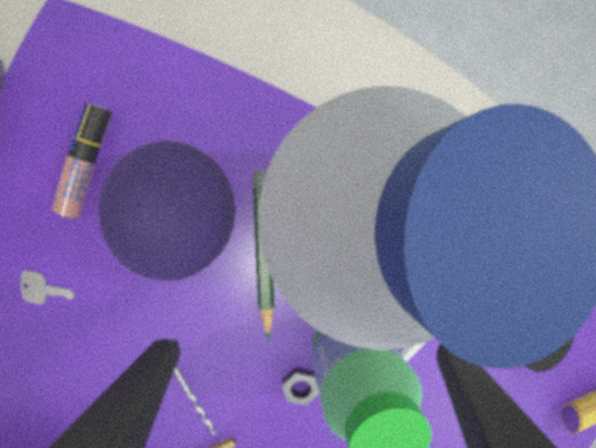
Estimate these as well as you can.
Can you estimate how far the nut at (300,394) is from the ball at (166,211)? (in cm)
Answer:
13.7 cm
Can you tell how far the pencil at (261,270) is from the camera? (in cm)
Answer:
20.5 cm
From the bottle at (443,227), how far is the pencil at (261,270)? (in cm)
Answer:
17.3 cm
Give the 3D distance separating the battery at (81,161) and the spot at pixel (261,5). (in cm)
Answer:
14.0 cm
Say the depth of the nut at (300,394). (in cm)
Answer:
21.4 cm
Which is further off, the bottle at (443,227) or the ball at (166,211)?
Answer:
The ball
